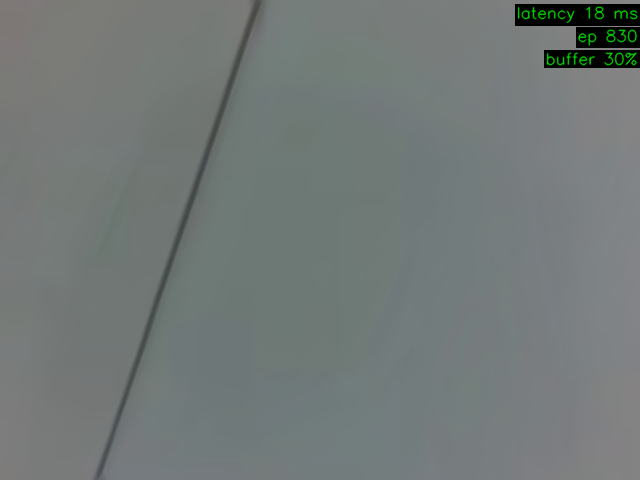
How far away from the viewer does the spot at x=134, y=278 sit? The depth is 22.4 in.
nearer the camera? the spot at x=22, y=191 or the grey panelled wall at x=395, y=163 That would be the grey panelled wall at x=395, y=163.
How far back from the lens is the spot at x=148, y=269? Roughly 22.3 in.
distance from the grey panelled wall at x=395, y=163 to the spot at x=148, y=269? ~5.9 in
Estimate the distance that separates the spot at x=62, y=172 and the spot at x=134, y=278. It comes to 3.0 in.
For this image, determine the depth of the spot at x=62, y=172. Around 23.3 in.
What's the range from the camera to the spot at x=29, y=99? The camera is 23.7 in from the spot at x=29, y=99.
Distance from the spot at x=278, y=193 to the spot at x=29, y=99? About 6.7 in, straight-line.
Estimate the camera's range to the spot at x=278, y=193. It's 21.0 in away.
